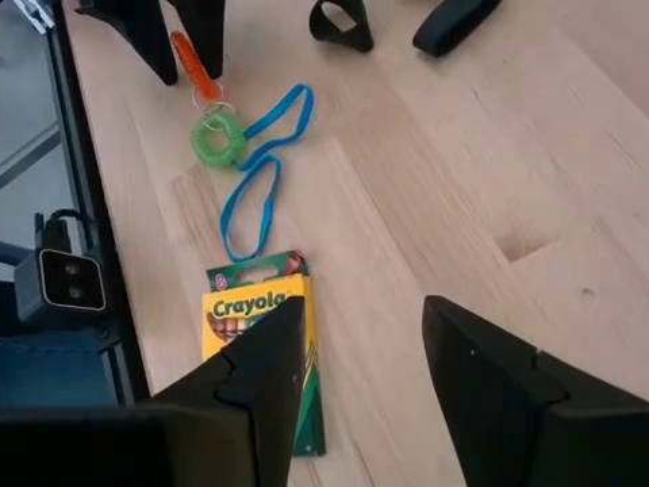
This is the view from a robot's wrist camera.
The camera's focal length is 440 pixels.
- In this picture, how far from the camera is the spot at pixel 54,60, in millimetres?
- approx. 438 mm
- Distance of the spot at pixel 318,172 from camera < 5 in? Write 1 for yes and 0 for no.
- 0
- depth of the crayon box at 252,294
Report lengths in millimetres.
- approx. 267 mm
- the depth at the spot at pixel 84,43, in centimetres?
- approx. 42.9 cm
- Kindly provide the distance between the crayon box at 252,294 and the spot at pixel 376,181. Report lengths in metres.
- approx. 0.101 m
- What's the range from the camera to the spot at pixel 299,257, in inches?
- approx. 10.6 in
